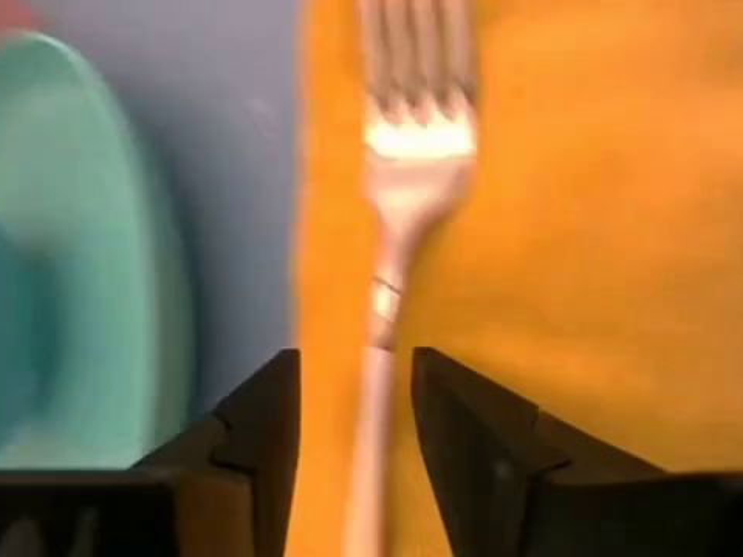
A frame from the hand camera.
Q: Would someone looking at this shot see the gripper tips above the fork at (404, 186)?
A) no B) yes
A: A
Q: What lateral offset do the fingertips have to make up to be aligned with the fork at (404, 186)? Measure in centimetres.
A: 1.3 centimetres right
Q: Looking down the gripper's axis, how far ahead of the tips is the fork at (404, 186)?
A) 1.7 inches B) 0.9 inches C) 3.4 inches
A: B
